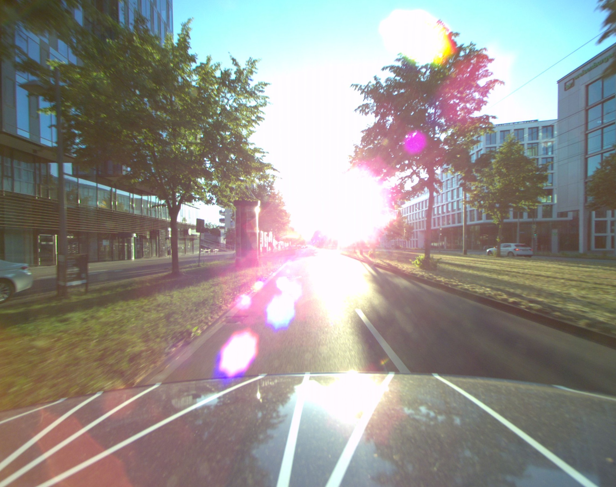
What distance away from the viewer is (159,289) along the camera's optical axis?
361 inches

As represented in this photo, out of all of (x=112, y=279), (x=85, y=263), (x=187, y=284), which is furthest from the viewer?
(x=112, y=279)

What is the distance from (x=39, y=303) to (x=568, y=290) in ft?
50.7

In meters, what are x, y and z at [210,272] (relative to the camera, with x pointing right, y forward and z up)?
(-5.43, 13.73, -1.63)

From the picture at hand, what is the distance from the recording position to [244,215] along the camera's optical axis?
1580 cm

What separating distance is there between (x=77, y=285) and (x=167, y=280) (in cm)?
404

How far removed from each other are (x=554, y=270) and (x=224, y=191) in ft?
53.9

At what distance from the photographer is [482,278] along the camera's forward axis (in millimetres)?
9815

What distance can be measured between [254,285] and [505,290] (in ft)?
26.7

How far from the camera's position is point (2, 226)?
619 inches

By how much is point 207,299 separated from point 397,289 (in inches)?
244

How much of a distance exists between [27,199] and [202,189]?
44.2 ft

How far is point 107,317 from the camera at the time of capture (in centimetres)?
509

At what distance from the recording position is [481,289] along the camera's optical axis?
732 centimetres

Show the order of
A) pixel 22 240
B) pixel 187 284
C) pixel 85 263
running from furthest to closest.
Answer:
1. pixel 22 240
2. pixel 187 284
3. pixel 85 263

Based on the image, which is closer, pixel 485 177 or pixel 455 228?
pixel 485 177

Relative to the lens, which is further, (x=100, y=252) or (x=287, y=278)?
(x=100, y=252)

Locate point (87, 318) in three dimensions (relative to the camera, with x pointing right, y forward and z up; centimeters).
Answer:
(-476, 532, -162)

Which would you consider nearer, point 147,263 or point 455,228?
point 147,263

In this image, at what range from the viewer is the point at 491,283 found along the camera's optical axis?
8802mm

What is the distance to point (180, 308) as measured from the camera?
6.23m

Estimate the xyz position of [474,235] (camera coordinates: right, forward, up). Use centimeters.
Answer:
(3825, 5711, 188)

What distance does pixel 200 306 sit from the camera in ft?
20.2
